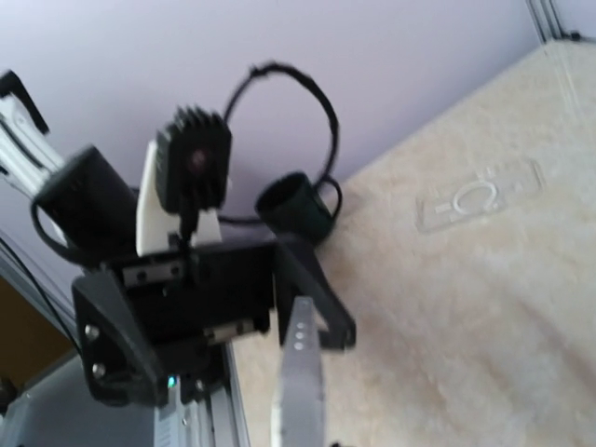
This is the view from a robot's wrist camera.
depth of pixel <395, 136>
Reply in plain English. Pixel <395, 136> lies at roughly 817 millimeters from the camera.
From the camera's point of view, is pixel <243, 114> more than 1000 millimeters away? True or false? False.
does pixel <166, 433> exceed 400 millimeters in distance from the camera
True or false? True.
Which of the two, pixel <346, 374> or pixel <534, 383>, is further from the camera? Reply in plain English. Looking at pixel <346, 374> and pixel <534, 383>, the one further back is pixel <346, 374>.
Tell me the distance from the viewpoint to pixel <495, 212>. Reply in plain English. From the viewpoint of this photo, pixel <495, 212> is 514 millimeters away.
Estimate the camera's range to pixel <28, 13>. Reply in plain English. The range from the camera to pixel <28, 13> is 609 millimeters.
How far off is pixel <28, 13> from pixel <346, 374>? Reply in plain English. In the real scene, pixel <346, 374> and pixel <28, 13> are separated by 655 millimeters, point to point.
